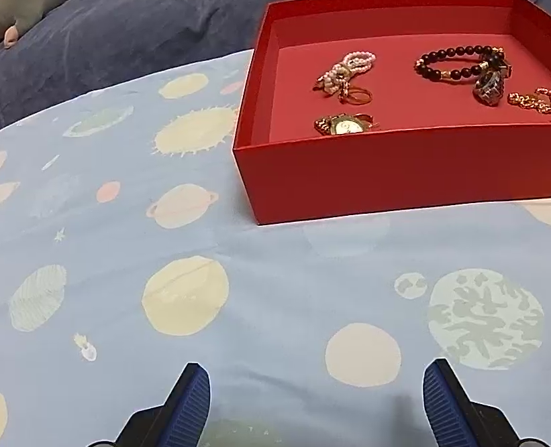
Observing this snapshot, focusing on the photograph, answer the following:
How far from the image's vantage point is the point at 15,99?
2.837ft

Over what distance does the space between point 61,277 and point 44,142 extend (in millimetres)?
206

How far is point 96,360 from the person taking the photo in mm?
178

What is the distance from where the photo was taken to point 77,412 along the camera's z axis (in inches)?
6.30

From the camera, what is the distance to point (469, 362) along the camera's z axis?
0.141 metres

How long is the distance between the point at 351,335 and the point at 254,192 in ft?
0.270

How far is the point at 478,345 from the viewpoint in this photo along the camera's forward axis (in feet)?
0.476

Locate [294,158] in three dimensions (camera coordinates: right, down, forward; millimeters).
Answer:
(8, -29, 184)

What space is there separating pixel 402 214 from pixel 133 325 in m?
0.143

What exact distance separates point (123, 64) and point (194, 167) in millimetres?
707

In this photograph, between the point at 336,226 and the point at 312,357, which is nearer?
the point at 312,357

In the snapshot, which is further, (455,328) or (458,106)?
(458,106)

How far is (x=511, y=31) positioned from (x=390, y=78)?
0.166 m

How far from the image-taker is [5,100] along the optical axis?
2.834 feet

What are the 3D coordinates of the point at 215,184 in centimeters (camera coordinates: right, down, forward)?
(-3.6, -2.4, 24.9)

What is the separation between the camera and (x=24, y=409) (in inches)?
6.50

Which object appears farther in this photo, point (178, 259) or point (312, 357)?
point (178, 259)

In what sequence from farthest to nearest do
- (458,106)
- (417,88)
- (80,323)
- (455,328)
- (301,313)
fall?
(417,88)
(458,106)
(80,323)
(301,313)
(455,328)

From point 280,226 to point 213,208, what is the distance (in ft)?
0.145

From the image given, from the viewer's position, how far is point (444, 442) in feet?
0.298

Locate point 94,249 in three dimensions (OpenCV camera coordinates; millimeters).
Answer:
(-109, 13, 234)

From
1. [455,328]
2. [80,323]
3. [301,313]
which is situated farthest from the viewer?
[80,323]

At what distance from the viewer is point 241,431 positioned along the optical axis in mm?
142
